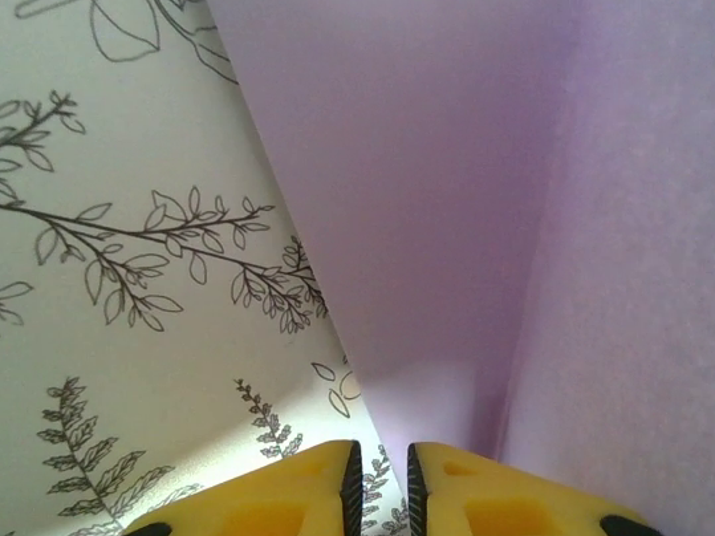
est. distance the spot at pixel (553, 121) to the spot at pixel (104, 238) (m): 0.081
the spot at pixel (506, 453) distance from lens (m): 0.118
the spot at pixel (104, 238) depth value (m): 0.075
